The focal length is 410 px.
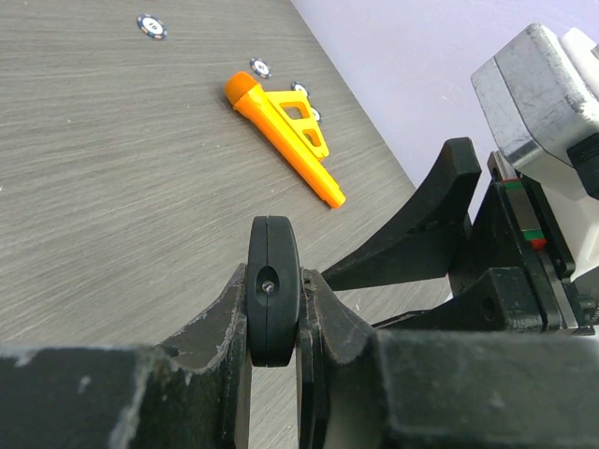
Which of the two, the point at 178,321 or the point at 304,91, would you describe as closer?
the point at 178,321

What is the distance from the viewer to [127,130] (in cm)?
44.0

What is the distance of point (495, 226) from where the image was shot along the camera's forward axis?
6.64 inches

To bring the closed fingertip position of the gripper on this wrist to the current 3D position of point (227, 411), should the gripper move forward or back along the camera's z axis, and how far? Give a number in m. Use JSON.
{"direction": "back", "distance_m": 0.093}

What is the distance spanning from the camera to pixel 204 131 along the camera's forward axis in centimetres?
51.4

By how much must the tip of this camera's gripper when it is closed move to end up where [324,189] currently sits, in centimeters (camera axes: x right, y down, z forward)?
(4.3, -6.9, 43.6)

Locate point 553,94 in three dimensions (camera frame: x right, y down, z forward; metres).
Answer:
(0.067, -0.034, 0.107)

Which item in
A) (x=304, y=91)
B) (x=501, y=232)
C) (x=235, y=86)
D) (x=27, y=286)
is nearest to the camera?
(x=501, y=232)

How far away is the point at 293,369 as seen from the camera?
436 mm

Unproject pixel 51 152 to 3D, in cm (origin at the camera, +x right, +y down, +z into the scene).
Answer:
(-23.4, -6.9, 37.3)

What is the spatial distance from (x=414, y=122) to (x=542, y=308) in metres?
0.729

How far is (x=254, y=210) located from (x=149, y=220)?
0.140 metres

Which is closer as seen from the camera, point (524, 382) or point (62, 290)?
point (524, 382)

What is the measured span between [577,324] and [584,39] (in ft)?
0.303

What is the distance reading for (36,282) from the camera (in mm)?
317

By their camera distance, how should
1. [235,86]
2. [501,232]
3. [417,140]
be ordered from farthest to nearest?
[417,140]
[235,86]
[501,232]

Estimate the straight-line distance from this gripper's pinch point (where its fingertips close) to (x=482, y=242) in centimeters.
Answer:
9.6

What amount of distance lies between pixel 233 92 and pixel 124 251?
0.910ft

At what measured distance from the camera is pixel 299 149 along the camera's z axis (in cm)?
57.3

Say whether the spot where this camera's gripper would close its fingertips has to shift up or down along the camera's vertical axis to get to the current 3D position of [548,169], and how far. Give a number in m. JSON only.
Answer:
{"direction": "up", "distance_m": 0.034}

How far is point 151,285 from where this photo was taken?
37.7 cm

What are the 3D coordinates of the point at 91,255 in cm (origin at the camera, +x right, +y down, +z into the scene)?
(-18.6, 2.8, 35.4)

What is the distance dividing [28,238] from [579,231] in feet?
1.221

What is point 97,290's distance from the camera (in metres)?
0.345

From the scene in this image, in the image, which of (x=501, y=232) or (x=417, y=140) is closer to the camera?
(x=501, y=232)

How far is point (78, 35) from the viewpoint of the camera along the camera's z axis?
0.455 meters

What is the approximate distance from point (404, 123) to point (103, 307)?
675 millimetres
